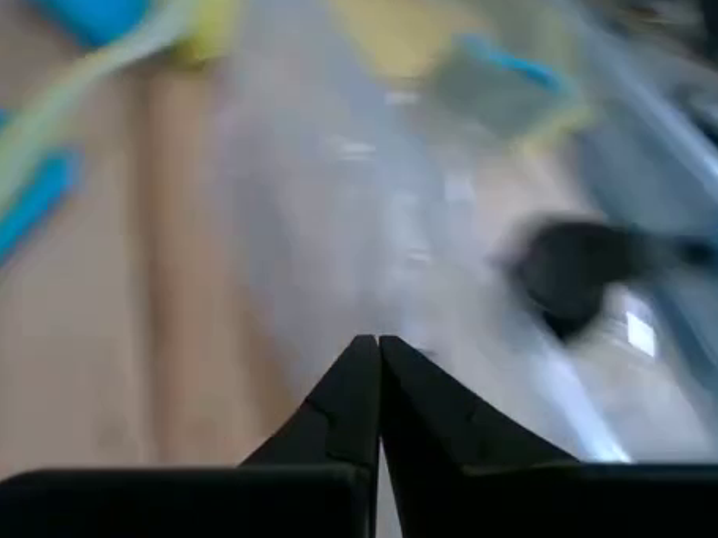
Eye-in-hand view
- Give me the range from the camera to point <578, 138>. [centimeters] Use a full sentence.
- In this image, the depth of point <578, 138> is roughly 52.2 centimeters.
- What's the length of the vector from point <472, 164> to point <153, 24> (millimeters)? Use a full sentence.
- Measured point to point, point <472, 164> and point <153, 24> are 254 millimeters apart.
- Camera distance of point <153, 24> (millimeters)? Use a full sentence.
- The z-distance from the camera to point <153, 24> is 286 millimeters.
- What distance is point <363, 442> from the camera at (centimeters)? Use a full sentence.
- In camera coordinates, point <363, 442> has a depth of 6.3 centimeters.
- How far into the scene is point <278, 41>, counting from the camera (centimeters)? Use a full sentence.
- The range from the camera to point <278, 41> is 38.1 centimeters.
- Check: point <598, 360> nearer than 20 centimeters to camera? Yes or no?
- No.
